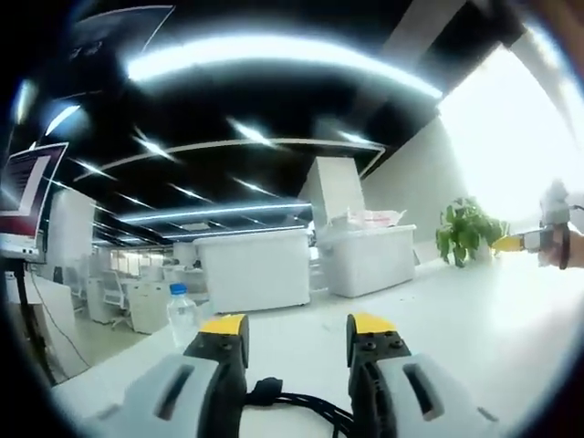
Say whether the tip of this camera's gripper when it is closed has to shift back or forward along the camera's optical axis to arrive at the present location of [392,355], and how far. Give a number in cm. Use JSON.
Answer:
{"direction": "back", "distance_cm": 6.6}

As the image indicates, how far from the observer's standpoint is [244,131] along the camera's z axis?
2542mm

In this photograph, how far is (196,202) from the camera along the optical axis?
169.16 inches

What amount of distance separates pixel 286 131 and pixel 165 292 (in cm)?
284.2

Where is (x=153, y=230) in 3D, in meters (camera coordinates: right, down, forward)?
(-4.395, 0.241, 4.619)

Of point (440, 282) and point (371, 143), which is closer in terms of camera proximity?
point (440, 282)

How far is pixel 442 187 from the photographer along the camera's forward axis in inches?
86.41

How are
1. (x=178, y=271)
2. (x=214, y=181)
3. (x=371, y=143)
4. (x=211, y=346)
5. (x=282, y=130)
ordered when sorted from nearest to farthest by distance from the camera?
(x=211, y=346), (x=178, y=271), (x=282, y=130), (x=371, y=143), (x=214, y=181)

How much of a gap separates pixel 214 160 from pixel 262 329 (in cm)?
332.2

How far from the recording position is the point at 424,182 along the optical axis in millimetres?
2544

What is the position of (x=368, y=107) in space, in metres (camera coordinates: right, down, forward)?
(0.984, -1.641, 2.268)

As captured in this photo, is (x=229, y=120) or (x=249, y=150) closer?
(x=229, y=120)

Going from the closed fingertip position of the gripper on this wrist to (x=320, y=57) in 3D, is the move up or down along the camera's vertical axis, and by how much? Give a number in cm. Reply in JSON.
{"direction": "up", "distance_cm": 167.0}

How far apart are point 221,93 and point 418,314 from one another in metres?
2.662

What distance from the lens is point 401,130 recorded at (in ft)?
8.684

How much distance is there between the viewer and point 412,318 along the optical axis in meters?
0.325

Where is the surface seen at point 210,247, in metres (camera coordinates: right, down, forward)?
(-0.299, 0.085, 0.599)

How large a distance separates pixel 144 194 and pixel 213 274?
14.965 feet

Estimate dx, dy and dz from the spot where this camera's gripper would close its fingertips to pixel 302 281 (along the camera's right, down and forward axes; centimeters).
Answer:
(1.4, 15.7, 53.1)

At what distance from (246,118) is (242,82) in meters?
0.606

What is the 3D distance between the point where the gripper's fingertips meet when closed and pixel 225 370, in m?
0.076

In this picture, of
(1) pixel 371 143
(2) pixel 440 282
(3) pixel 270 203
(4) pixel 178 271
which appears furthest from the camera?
(3) pixel 270 203

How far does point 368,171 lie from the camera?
402.5cm

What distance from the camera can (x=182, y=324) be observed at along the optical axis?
263mm

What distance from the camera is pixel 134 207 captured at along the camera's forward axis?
12.536ft

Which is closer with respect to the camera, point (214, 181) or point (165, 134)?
point (165, 134)

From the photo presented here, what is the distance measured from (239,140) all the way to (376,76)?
2.076 meters
